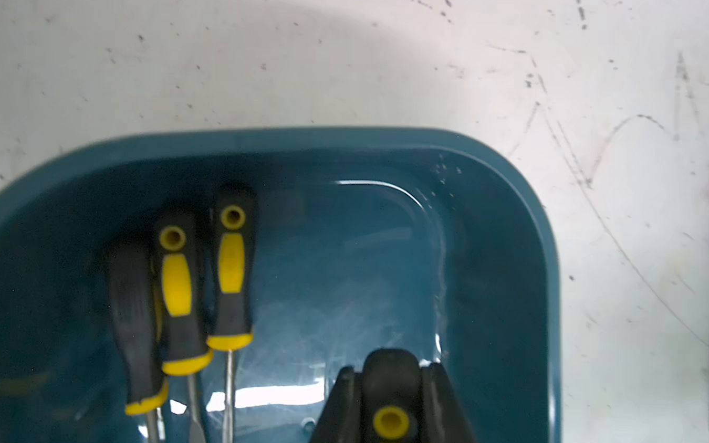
the point at (491,208) depth estimate = 127 millimeters
the single teal box located at (544,261) camera range = 113 millimeters
the point at (381,238) camera distance = 167 millimeters
depth at the point at (31,219) = 94 millimeters
the point at (499,100)/the point at (188,243) closer to camera = the point at (188,243)
the point at (293,397) camera depth = 172 millimeters
Distance (the point at (31,219), the single teal box located at (544,261)) = 142 millimeters
